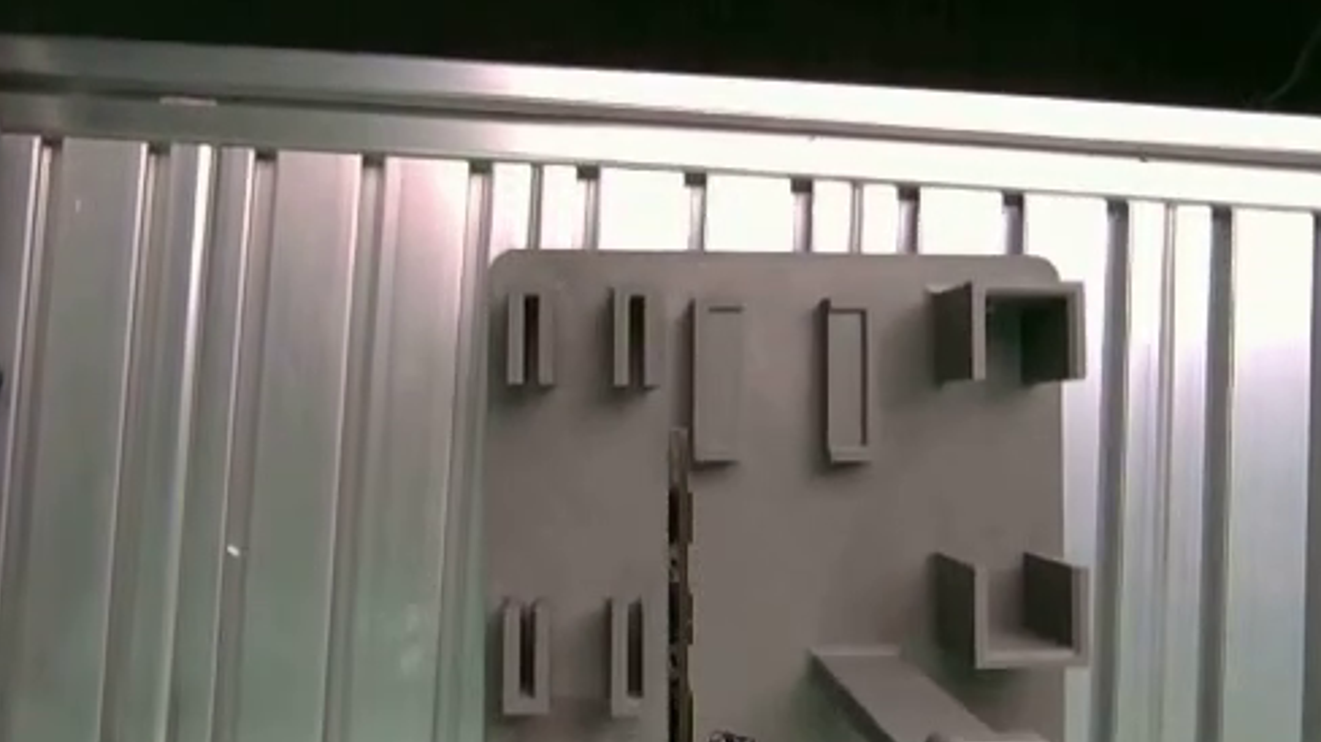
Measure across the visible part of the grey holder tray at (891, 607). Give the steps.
Actual size ≈ 19.9 cm
Edges: (488, 565), (1078, 565)
Apparent size = 1078 − 488 = 590 px
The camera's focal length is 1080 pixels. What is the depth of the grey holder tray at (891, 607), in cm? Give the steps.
Distance from the camera = focal length × actual size / apparent size = 1080 × 19.9 / 590 = 36.4 cm
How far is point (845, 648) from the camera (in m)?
0.380
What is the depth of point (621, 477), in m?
0.383
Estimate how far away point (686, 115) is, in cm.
39.6
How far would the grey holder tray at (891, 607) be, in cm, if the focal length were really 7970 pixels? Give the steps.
Distance from the camera = focal length × actual size / apparent size = 7970 × 19.9 / 590 = 268.8 cm
